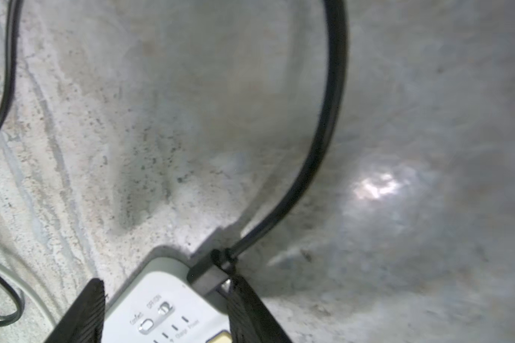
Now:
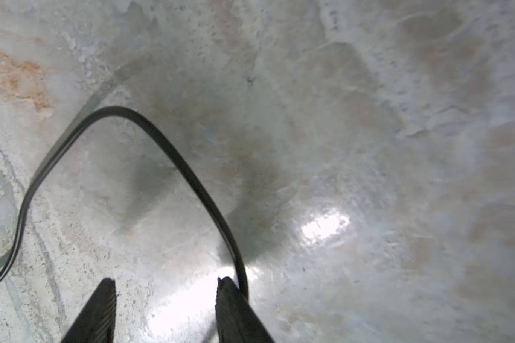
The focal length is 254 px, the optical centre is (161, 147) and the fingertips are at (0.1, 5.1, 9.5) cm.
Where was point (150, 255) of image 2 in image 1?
[177, 83]
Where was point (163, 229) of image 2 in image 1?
[199, 33]
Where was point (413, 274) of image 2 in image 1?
out of view
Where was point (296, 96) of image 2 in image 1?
out of view
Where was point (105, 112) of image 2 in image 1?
out of view
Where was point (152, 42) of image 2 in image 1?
out of view
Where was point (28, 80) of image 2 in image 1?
out of view
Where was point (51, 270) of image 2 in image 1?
[51, 127]
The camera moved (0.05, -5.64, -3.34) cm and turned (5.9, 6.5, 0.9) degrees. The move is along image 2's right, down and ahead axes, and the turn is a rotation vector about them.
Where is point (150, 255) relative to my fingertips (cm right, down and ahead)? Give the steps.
Same point in image 1: (177, 83)
Lens distortion: small
Corrected for the turn = (177, 83) rotated by (-5.9, -6.5, -0.9) degrees = (147, 110)
Shift in y = 110 - 255 = -145 px
Pixels from centre = 110 - 147 = -37 px
Depth = (focal length * move down - pixels from centre * move ahead) / shift = (254 * (-5.64) - (-37) * (-3.34)) / (-145) = (-1432.56 - 123.58) / (-145) = -1556.14 / (-145) = 10.7 cm
Right of the camera: about -0.5 cm
Down from the camera: about 4.2 cm
From the fingertips = (right, down, depth) - fingertips = (-0.5, 4.2, 10.7) - (0.1, 5.1, 9.5) = (-0.6, -0.9, 1.2) cm
Is that point where the fingertips would close? maybe
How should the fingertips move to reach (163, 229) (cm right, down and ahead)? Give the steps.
Same point in image 1: (199, 33)
Lens distortion: small
Corrected for the turn = (199, 33) rotated by (-5.9, -6.5, -0.9) degrees = (167, 64)
Shift in y = 64 - 229 = -165 px
Pixels from centre = 64 - 147 = -83 px
Depth = (focal length * move down - pixels from centre * move ahead) / shift = (254 * (-5.64) - (-83) * (-3.34)) / (-165) = (-1432.56 - 277.22) / (-165) = -1709.78 / (-165) = 10.4 cm
Right of the camera: about 0.1 cm
Down from the camera: about 3.1 cm
From the fingertips = (right, down, depth) - fingertips = (0.1, 3.1, 10.4) - (0.1, 5.1, 9.5) = (0.0, -2.0, 0.9) cm
Is that point where the fingertips would close? no
